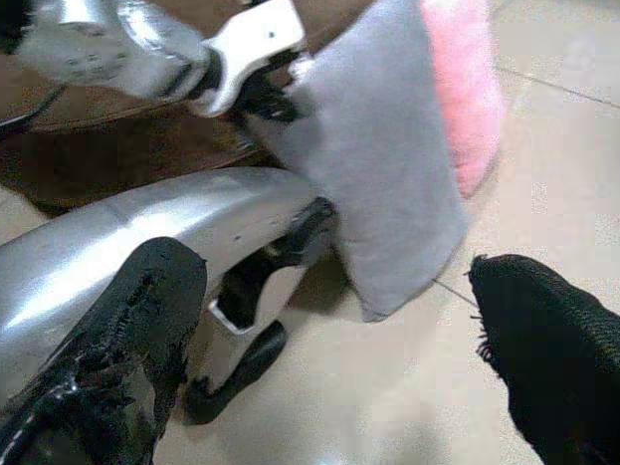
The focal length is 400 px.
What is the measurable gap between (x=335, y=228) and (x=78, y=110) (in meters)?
0.301

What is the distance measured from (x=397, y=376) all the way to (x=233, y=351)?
0.242 m

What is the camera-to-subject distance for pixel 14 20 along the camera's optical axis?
0.714 feet

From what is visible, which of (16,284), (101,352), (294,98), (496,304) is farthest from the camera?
(294,98)

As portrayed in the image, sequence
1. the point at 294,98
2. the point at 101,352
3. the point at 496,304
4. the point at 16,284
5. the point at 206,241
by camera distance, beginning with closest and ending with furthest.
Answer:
the point at 101,352 → the point at 496,304 → the point at 16,284 → the point at 206,241 → the point at 294,98

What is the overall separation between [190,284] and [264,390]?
0.560 m

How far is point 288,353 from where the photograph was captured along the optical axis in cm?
62.8

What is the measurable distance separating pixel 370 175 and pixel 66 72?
324 millimetres

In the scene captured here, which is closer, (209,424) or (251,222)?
(251,222)

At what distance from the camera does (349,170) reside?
18.38 inches

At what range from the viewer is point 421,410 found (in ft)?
1.890

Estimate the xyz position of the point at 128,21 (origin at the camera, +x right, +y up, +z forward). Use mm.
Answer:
(-117, 136, 257)

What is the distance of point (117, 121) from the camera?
411mm

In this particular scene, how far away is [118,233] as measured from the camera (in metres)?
0.280

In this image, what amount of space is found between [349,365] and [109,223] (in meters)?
0.437

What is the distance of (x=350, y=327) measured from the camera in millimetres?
636

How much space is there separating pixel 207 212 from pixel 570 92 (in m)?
0.841

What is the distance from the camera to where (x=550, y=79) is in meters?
0.847

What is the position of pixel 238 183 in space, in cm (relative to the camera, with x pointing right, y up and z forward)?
(-6.2, 4.2, 35.2)

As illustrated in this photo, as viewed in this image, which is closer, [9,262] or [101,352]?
[101,352]

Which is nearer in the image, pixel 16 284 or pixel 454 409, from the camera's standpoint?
pixel 16 284

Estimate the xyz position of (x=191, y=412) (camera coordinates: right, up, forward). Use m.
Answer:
(-0.173, -0.263, 0.594)

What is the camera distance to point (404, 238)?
0.577 metres
